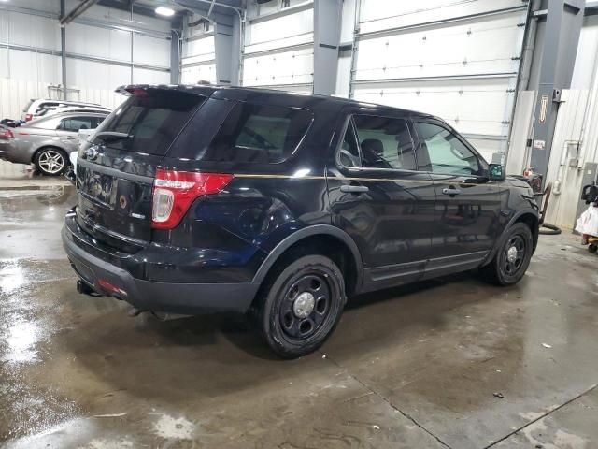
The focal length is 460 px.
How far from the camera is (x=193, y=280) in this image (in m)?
2.52

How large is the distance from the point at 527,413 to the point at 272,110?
2.34 metres

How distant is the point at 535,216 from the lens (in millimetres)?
4809

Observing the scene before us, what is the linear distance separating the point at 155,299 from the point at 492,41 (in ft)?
27.8

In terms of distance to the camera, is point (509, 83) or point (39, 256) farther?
point (509, 83)

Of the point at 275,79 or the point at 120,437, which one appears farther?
the point at 275,79

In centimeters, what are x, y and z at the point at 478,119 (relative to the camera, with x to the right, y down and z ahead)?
(350, -205, 895)

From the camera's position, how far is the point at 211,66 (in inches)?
703

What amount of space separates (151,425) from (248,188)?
1.33 meters

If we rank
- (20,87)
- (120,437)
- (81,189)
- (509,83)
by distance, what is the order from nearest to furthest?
(120,437)
(81,189)
(509,83)
(20,87)

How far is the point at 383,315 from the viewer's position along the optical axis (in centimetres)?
391

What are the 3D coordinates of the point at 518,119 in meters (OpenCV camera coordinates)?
(4.02, -1.93, 8.44)

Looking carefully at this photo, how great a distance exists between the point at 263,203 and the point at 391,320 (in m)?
1.79

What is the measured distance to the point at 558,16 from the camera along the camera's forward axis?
7.25 m

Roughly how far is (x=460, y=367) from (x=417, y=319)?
777 mm

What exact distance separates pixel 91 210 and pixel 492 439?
2.67 meters

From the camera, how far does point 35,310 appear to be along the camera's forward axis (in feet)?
11.7

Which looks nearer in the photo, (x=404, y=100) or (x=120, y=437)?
(x=120, y=437)

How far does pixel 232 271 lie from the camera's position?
2602 millimetres

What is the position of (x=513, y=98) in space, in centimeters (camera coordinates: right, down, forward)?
(389, -228, 834)

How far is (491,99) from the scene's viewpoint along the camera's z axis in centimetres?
873

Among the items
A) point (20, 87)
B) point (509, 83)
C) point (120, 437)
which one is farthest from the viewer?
point (20, 87)

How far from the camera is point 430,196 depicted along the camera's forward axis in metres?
3.62
